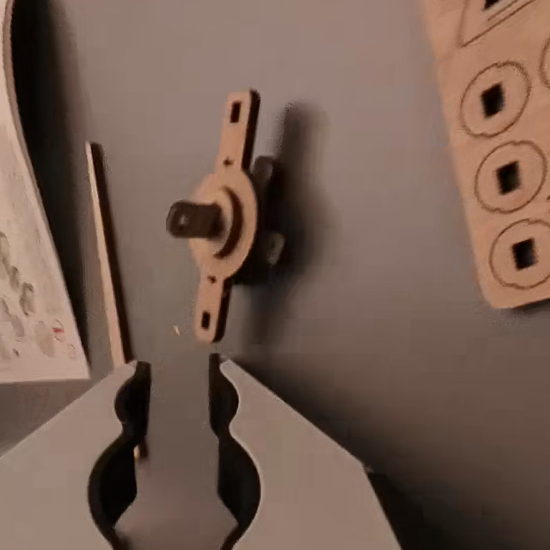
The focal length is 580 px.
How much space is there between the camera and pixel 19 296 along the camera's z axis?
0.23 metres

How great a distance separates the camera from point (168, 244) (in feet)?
0.56

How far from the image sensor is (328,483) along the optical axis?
9.0 cm

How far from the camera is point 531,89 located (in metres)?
0.10

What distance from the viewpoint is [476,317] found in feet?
0.35

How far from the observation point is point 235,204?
133mm

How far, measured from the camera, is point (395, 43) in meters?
0.12
